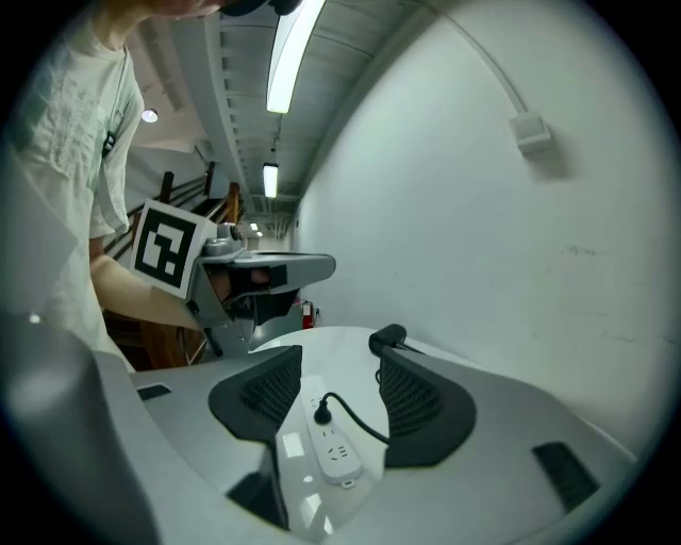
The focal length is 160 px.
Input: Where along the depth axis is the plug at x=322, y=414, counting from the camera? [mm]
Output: 206 mm
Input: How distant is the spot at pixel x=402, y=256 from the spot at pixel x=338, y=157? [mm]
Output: 1143 mm
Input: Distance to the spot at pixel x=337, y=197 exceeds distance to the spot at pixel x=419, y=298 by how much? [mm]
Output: 727 mm
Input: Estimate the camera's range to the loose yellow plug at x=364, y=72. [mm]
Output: I'd need a view that shows the loose yellow plug, and this one doesn't.
